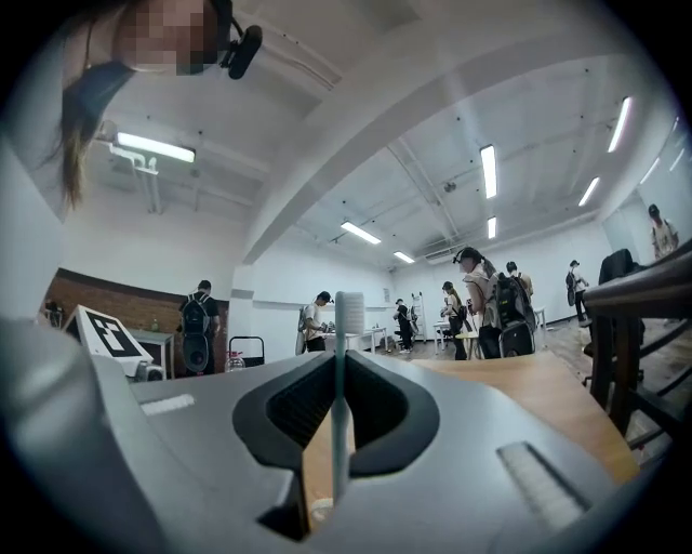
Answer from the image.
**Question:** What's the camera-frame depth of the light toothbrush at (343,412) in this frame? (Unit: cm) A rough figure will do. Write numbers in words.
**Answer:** Nine centimetres

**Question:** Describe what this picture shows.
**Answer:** A wide-angle view from a gripper holding a toothbrush upright in a large white room, where several people wearing backpacks stand near tables.

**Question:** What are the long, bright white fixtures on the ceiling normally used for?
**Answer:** Lighting the room

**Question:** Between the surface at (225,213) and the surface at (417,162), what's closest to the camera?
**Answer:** The surface at (417,162)

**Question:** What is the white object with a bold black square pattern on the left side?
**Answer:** A fiducial marker

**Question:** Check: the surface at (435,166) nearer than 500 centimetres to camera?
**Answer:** Yes

